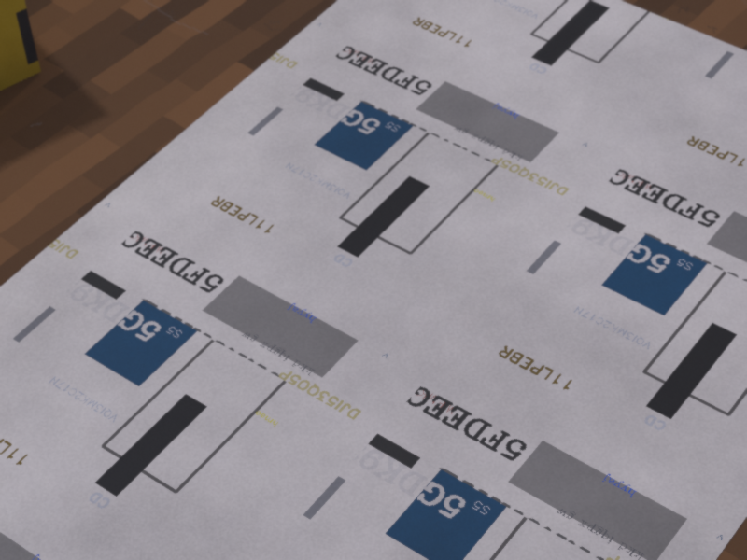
How far away from the viewer does pixel (718, 147) sit?
1) 51.6 cm
2) 28.4 cm
3) 93.9 cm
4) 15.6 cm
1) 51.6 cm

Give me the range from the camera to pixel (209, 400).
1) 45.6 cm
2) 83.9 cm
3) 13.5 cm
4) 24.8 cm
1) 45.6 cm

How far from pixel (703, 282) is pixel (402, 140)?
1) 4.9 cm
2) 10.4 cm
2) 10.4 cm

Give the depth of pixel (714, 284) relative to the camera.
1) 27.9 cm
2) 47.9 cm
2) 47.9 cm

How far is pixel (92, 292) away from pixel (609, 323)?
1) 8.4 cm
2) 14.5 cm
2) 14.5 cm

Taking 93 cm as the threshold, is pixel (703, 282) beyond it from the camera?
1) Yes
2) No
2) No

